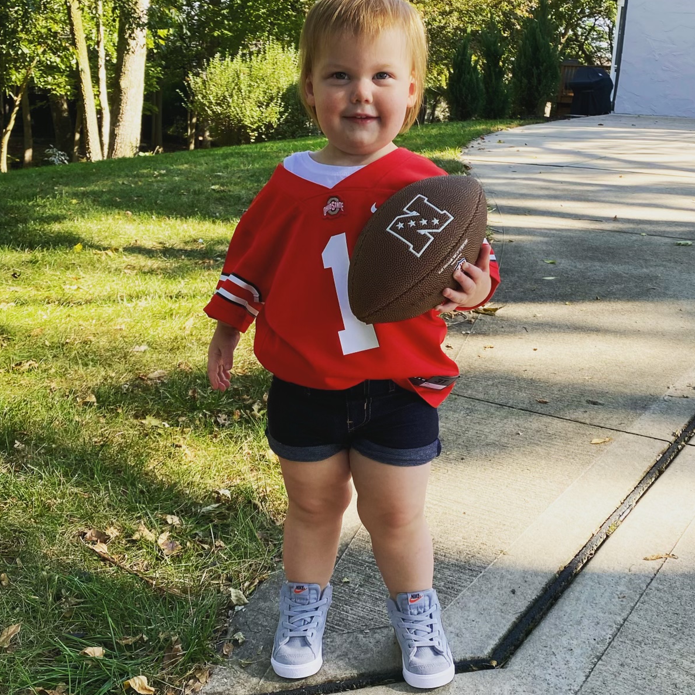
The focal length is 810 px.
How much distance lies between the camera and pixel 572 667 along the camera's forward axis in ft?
6.70

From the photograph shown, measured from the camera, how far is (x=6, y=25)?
28.5 feet

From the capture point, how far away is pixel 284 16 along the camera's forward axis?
27.0 metres

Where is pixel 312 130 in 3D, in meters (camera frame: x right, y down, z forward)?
(-0.81, -4.98, 18.46)

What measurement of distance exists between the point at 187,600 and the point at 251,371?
1.61 meters

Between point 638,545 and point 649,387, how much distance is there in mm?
1268

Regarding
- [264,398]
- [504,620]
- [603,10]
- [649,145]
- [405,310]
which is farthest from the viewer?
[603,10]

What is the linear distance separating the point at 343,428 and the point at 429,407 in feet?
0.71

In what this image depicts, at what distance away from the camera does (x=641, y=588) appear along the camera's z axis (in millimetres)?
2308

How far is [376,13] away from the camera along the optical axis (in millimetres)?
1757

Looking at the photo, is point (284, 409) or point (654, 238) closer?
point (284, 409)

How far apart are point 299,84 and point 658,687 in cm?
172

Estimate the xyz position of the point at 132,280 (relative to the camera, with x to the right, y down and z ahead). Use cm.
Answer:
(-139, -43, 519)

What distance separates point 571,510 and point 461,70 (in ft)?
50.0

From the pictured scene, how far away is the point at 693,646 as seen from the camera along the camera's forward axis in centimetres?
208

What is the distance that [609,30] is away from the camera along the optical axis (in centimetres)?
3944

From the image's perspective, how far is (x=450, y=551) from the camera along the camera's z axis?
2.53 meters

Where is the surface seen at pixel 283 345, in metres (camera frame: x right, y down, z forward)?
(-0.15, -0.01, 1.90)

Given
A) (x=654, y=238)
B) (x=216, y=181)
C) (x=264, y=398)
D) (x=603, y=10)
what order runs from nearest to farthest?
(x=264, y=398) → (x=654, y=238) → (x=216, y=181) → (x=603, y=10)

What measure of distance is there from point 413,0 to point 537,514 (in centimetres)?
2344

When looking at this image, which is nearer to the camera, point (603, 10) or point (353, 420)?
point (353, 420)

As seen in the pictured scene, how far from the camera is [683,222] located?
646cm
